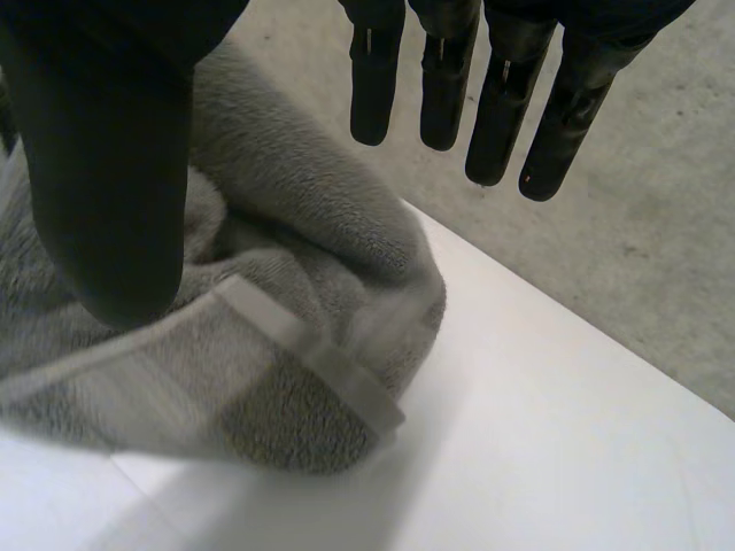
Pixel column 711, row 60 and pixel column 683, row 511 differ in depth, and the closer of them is pixel column 683, row 511.
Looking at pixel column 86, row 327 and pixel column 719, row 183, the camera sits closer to pixel column 86, row 327.
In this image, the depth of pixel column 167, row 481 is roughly 7.4 inches.
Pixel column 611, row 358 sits 20.9 inches from the camera.
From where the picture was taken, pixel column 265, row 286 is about 9.8 inches away.
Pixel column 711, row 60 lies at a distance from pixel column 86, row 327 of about 24.5 inches.
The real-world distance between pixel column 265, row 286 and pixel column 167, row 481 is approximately 4.1 inches.
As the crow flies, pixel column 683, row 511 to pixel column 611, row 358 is 8.2 inches.
